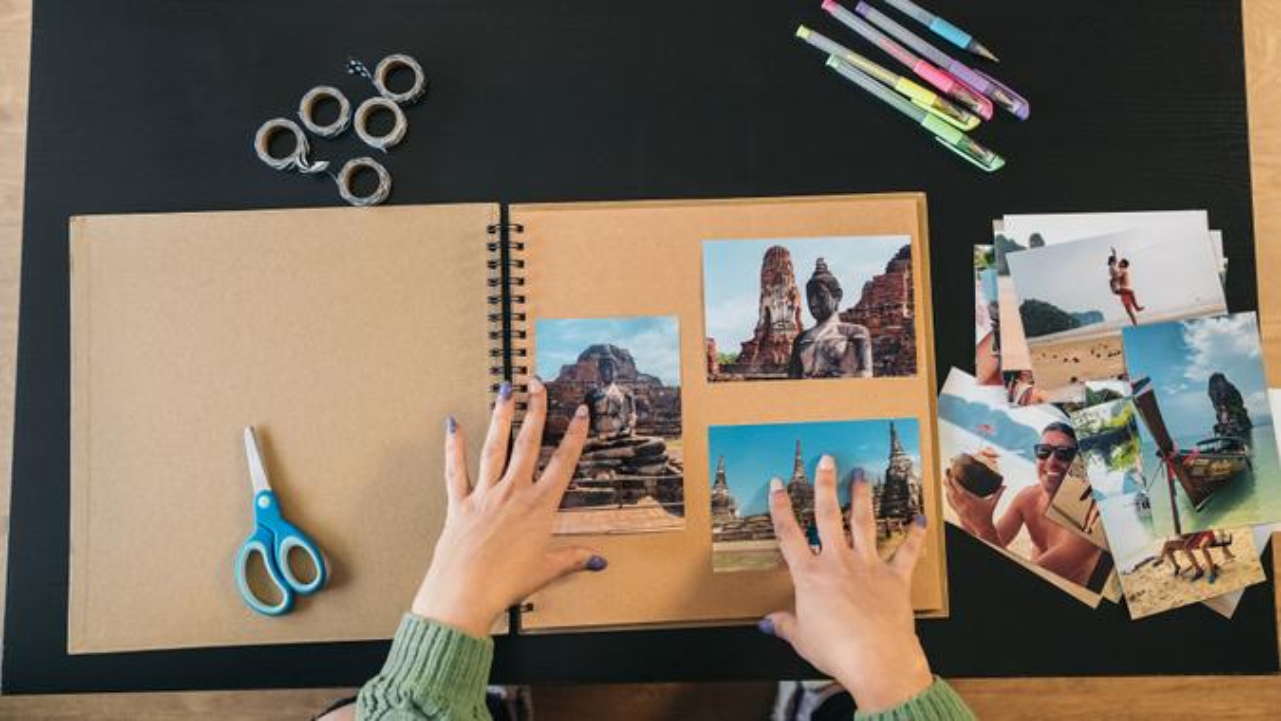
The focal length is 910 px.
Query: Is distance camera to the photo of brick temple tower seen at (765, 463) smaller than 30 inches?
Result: Yes.
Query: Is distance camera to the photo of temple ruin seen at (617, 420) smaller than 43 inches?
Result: Yes.
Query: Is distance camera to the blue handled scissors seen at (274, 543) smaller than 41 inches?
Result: Yes.
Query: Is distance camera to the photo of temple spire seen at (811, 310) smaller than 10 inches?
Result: No.
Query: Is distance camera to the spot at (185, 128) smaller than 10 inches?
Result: No.
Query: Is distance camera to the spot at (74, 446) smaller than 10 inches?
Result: No.
